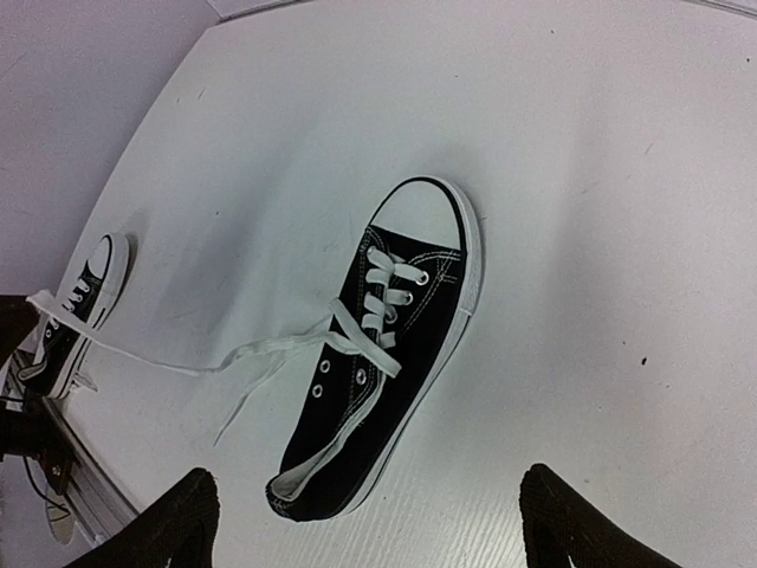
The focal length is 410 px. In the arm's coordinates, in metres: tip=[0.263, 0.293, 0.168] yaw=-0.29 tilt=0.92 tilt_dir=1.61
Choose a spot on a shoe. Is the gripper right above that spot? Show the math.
Shoe: at (411, 286)
Where the gripper would land: (478, 457)
Error right in the picture ≈ -0.032 m
Error up in the picture ≈ 0.110 m
Picture right, in the arm's axes = (cos(yaw), sin(yaw)) = (cos(-0.29), sin(-0.29)) = (0.958, -0.286)
Picture up, in the arm's axes = (-sin(yaw), cos(yaw)) = (0.286, 0.958)
Move = error right × picture right + error up × picture up = -0.032 × (0.958, -0.286) + 0.110 × (0.286, 0.958) = (0.001, 0.115) m
Goal = tip + move = (0.263, 0.293) + (0.001, 0.115) = (0.264, 0.408) m
Length of the move = √(0.001² + 0.115²) = 0.115 m
Lined up (within 0.02 m)? 0.115 ≥ 0.02, so no
